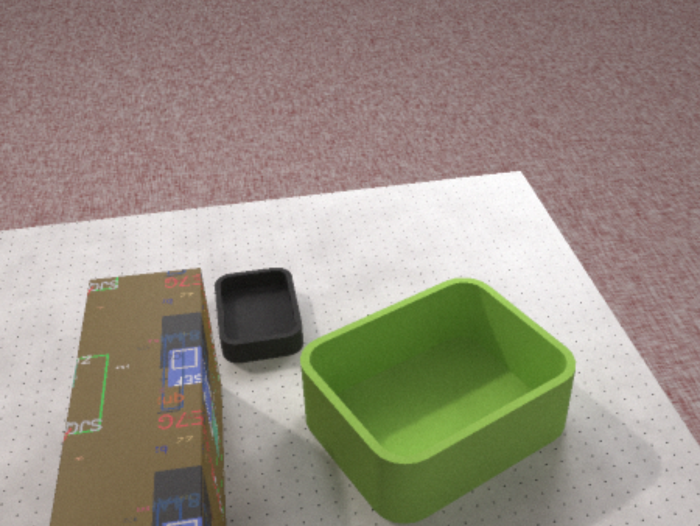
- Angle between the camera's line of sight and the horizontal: 37°
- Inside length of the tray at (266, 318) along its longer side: 9 centimetres
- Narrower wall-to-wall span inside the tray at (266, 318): 6 centimetres
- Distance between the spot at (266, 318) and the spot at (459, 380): 19 centimetres
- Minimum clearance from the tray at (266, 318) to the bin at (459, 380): 6 centimetres
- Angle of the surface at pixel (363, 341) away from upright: 0°
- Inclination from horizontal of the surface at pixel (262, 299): 0°
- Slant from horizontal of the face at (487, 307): 90°
